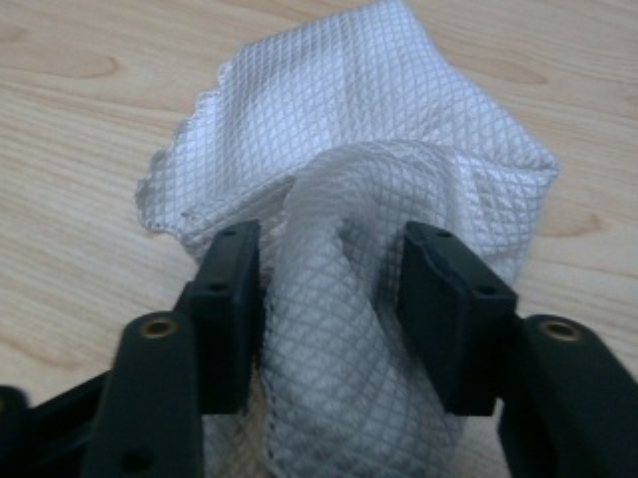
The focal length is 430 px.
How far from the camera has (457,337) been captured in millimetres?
72

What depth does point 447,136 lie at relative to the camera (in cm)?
11.6

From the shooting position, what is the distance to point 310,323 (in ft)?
0.258

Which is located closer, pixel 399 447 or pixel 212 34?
pixel 399 447

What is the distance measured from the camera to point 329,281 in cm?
8.2

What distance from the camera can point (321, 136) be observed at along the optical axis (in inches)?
4.57

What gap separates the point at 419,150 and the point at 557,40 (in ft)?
0.392

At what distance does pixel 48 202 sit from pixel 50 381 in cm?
5.3

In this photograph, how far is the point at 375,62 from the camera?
125 mm

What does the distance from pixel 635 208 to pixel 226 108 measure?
0.130 meters

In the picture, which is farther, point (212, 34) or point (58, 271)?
point (212, 34)

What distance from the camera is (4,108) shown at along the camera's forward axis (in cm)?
13.7

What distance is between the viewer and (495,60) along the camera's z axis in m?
0.170

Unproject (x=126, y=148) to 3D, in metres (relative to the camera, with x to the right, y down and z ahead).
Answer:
(-0.061, -0.029, 0.134)

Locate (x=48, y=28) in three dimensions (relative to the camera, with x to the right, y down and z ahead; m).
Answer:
(-0.104, -0.081, 0.158)

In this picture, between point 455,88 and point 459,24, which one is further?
point 459,24

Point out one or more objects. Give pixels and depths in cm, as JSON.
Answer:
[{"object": "cloth", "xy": [345, 230], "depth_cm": 9.0}]

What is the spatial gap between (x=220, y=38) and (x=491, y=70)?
104mm
